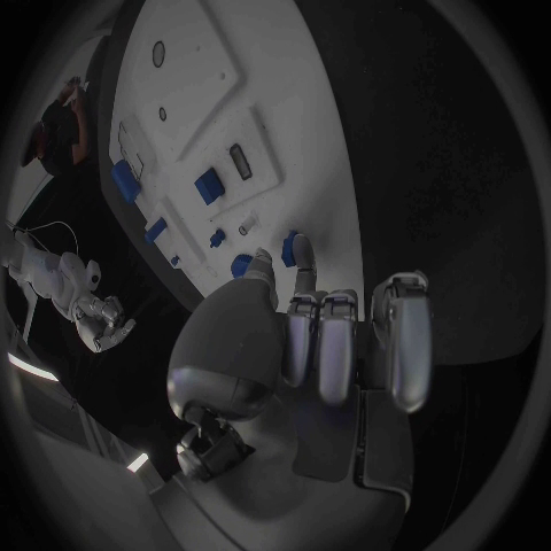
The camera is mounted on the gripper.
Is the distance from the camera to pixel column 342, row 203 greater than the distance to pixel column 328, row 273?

No.

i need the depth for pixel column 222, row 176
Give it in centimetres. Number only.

12.5

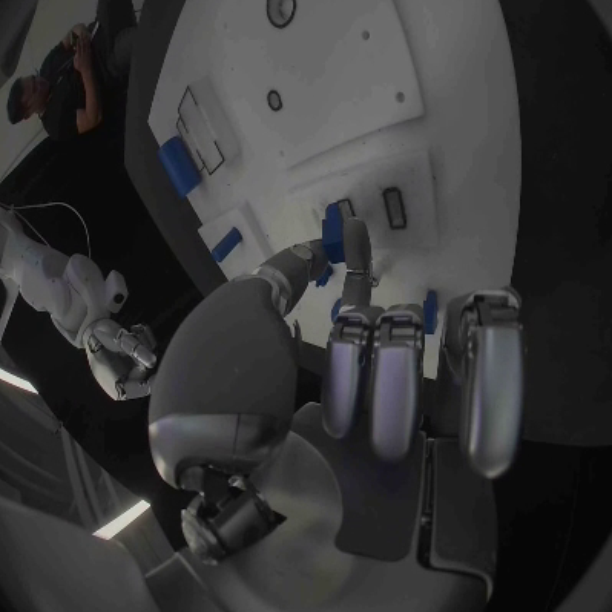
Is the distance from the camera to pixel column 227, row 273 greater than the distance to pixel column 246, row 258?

Yes.

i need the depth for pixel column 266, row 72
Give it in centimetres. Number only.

10.3

